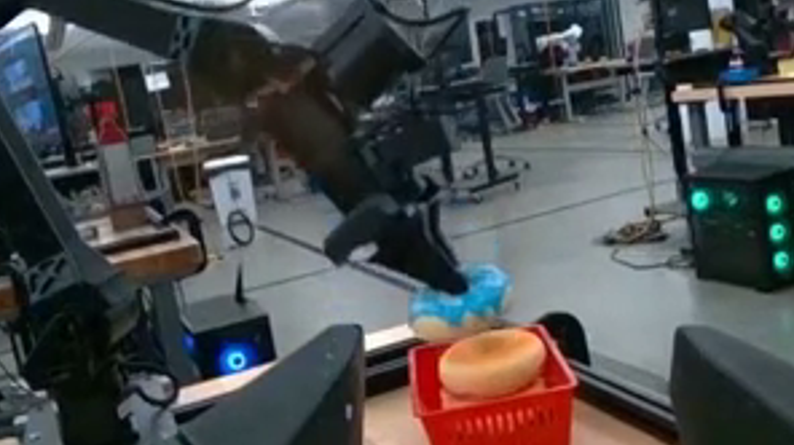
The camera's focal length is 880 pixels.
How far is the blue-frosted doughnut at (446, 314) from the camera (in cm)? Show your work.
Real size ≈ 8.3 cm
Edge pixels: (414, 330), (508, 280)
Apparent size = sqrt((508 - 414)^2 + (330 - 280)^2) = 106 px
Depth = focal length * real size / apparent size = 880 * 8.3 / 106 = 68.9 cm
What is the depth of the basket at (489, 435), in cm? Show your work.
Real size ≈ 10.8 cm
Edge pixels: (418, 417), (576, 387)
Apparent size = sqrt((576 - 418)^2 + (417 - 387)^2) = 161 px
Depth = focal length * real size / apparent size = 880 * 10.8 / 161 = 59.0 cm
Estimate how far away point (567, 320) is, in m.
0.80
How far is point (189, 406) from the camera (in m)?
0.78
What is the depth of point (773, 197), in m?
3.34
